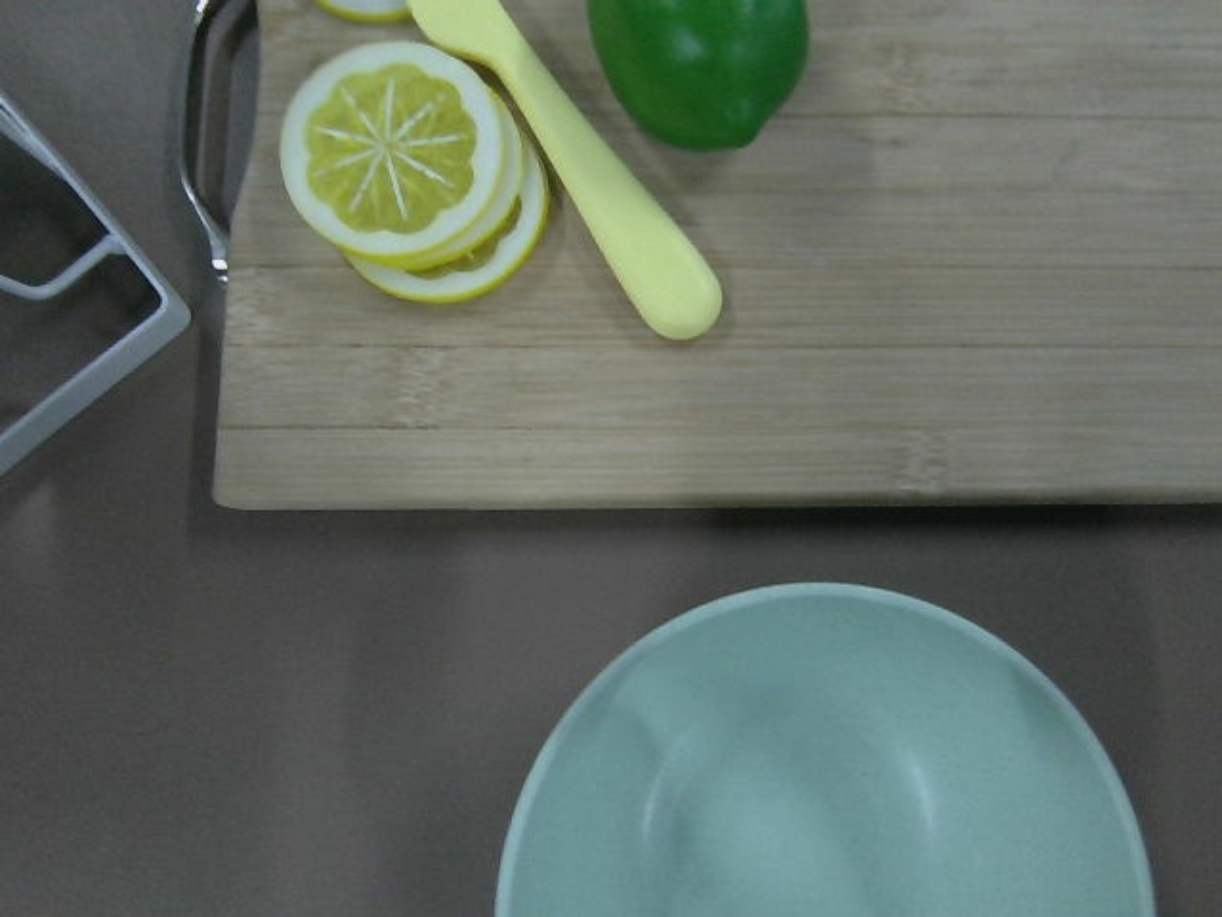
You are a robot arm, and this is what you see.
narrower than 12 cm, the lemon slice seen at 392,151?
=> Yes
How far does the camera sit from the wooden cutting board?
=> Estimated at 24.6 cm.
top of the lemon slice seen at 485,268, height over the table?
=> Its top is 2.4 cm up.
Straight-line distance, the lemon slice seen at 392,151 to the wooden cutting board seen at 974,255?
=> That's roughly 16.0 cm.
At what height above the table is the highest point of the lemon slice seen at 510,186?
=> It reaches 2.9 cm.
